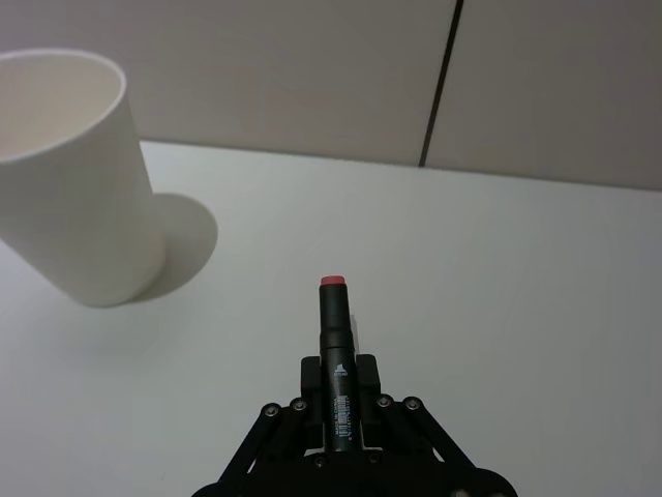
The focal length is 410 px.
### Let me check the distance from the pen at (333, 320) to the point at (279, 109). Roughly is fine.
19 cm

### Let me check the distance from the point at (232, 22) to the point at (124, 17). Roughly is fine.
7 cm

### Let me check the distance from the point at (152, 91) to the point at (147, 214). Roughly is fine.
15 cm

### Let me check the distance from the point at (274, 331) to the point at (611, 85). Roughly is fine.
25 cm

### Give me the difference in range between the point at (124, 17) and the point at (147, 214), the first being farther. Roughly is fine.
5 cm

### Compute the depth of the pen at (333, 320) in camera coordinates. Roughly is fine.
17 cm

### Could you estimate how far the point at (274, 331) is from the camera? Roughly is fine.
24 cm

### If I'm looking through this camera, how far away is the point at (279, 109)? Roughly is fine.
30 cm

